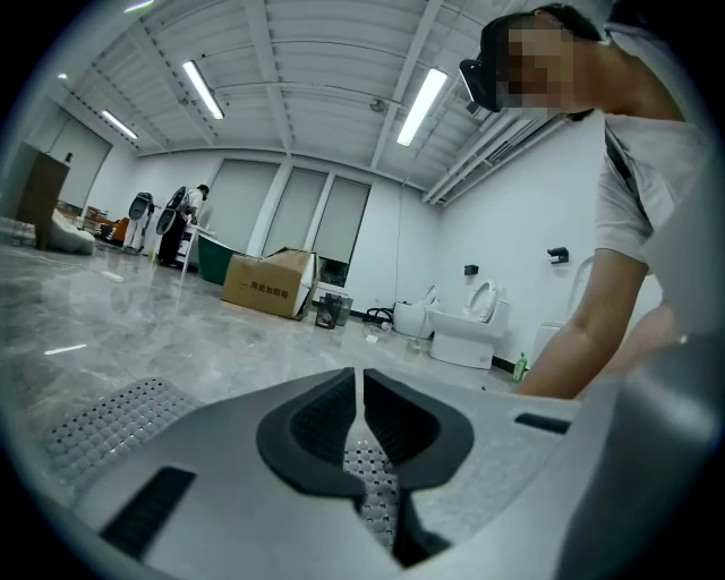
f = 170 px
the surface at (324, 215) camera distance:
308 cm
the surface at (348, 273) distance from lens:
298 cm
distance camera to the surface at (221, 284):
206 cm
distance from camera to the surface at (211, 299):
122 cm
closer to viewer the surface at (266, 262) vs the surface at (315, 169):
The surface at (266, 262)
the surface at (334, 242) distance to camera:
310 cm
